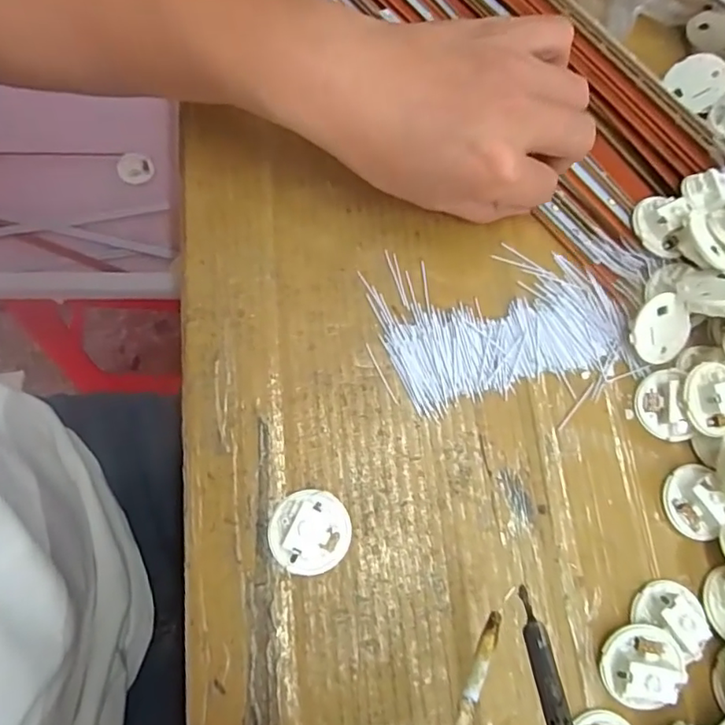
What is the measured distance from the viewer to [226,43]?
0.802 feet

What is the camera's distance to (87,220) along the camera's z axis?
642mm

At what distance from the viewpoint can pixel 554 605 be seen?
0.270 metres

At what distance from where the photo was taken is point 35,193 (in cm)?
65.5

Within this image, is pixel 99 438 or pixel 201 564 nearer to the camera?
pixel 201 564

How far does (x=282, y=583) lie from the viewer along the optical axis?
0.871ft

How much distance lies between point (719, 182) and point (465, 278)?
0.509ft

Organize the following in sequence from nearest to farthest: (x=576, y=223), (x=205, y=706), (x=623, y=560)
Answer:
1. (x=205, y=706)
2. (x=623, y=560)
3. (x=576, y=223)

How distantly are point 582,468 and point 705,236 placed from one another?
142mm

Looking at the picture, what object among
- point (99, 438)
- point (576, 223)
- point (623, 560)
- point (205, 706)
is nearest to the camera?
point (205, 706)

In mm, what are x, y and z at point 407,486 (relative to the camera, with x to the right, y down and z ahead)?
(23, 64, 284)

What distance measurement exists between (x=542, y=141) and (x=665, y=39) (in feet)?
0.691

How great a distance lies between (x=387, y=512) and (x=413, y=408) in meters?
0.055

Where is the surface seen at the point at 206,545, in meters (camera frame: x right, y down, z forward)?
(-0.073, 0.087, 0.268)

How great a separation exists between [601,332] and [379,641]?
0.668ft

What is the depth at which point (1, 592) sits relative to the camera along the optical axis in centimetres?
28.4

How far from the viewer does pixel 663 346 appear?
12.01 inches

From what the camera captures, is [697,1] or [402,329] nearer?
[402,329]

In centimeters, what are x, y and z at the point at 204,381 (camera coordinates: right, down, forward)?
(-8.1, 1.0, 29.3)

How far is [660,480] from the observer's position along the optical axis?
0.293 m

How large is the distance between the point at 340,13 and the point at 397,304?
13.8 centimetres

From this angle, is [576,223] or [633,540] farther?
[576,223]

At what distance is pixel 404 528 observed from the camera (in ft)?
0.908
